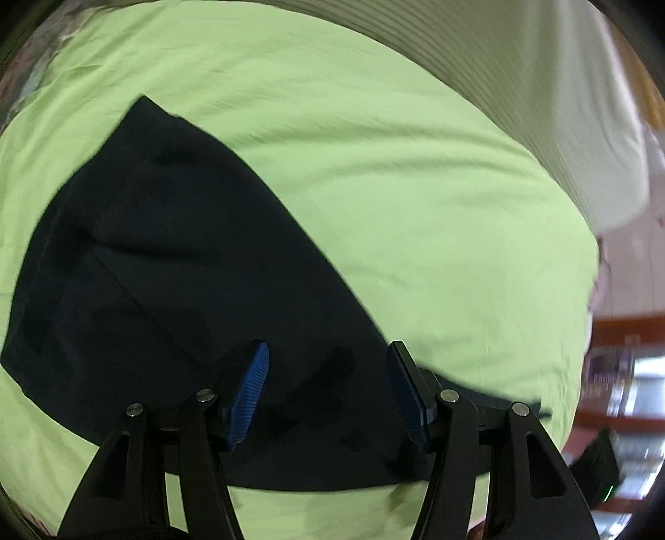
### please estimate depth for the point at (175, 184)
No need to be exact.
0.15 m.

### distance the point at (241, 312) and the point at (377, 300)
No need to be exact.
0.12 m.

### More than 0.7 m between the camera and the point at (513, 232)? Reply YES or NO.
NO.

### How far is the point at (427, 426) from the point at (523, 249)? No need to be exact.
0.37 m.

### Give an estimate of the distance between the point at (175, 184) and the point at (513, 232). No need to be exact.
0.41 m.

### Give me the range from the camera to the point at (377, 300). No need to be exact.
0.23 m.

